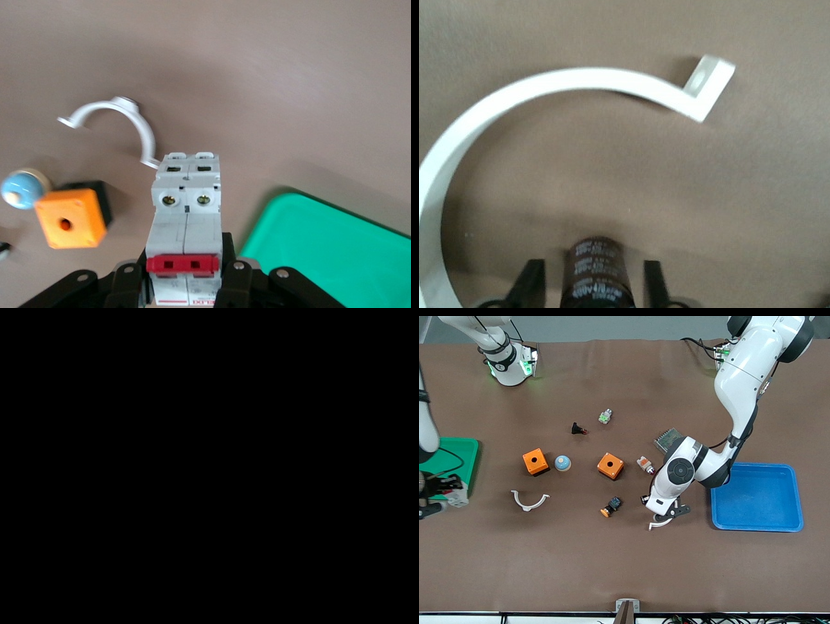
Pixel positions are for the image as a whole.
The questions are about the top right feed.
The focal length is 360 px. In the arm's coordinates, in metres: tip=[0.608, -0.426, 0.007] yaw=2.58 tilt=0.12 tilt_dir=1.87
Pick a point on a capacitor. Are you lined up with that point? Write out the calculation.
Capacitor: pixel (599, 292)
Where the gripper would land: (592, 293)
Gap right in the image ≈ 0.002 m
Gap up in the image ≈ 0.020 m
Image right, in the arm's axes = (cos(yaw), sin(yaw)) = (cos(2.58), sin(2.58)) = (-0.846, 0.533)
Image up, in the arm's axes = (-sin(yaw), cos(yaw)) = (-0.533, -0.846)
Move = gap right · image right + gap up · image up = 0.002 · (-0.846, 0.533) + 0.020 · (-0.533, -0.846) = (-0.012, -0.016) m
Goal = tip + move = (0.608, -0.426) + (-0.012, -0.016) = (0.596, -0.442) m
Length of the move = √((-0.012)² + (-0.016)²) = 0.02000 m
Lined up (within 0.02 m)? 0.02000 ≥ 0.02, so no
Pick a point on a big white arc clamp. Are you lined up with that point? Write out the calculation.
Big white arc clamp: pixel (456, 145)
Where the gripper would land: (592, 293)
Gap right in the image ≈ -0.049 m
Gap up in the image ≈ 0.072 m
Image right, in the arm's axes = (cos(yaw), sin(yaw)) = (cos(2.58), sin(2.58)) = (-0.846, 0.533)
Image up, in the arm's axes = (-sin(yaw), cos(yaw)) = (-0.533, -0.846)
Move = gap right · image right + gap up · image up = -0.049 · (-0.846, 0.533) + 0.072 · (-0.533, -0.846) = (0.003, -0.087) m
Goal = tip + move = (0.608, -0.426) + (0.003, -0.087) = (0.611, -0.513) m
Length of the move = √(0.003² + (-0.087)²) = 0.087 m
Lined up (within 0.02 m)? 0.087 ≥ 0.02, so no
